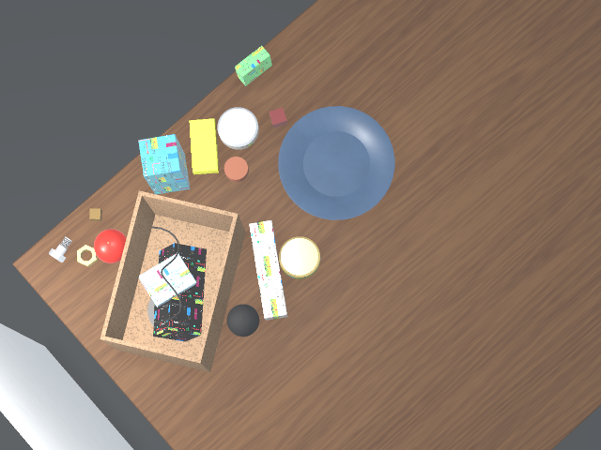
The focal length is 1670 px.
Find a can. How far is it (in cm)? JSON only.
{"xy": [238, 127], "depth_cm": 348.0}
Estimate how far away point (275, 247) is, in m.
3.430
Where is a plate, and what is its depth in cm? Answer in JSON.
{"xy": [336, 163], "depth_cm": 349.2}
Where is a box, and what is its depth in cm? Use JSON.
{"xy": [268, 270], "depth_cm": 342.3}
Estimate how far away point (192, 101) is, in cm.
450.4
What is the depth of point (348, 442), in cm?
339.8
